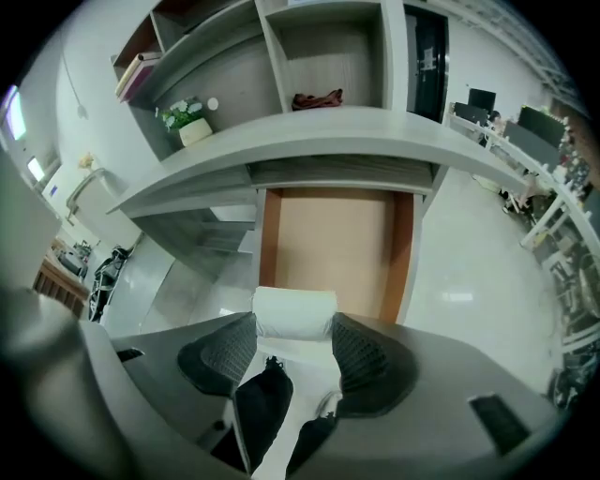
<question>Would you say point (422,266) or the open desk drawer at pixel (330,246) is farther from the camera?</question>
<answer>point (422,266)</answer>
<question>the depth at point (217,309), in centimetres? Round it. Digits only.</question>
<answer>73</answer>
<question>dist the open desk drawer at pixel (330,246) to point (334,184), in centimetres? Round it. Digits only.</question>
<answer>10</answer>
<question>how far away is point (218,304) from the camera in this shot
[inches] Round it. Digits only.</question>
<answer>29</answer>
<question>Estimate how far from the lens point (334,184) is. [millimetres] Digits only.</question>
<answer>136</answer>
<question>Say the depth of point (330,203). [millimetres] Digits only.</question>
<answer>205</answer>
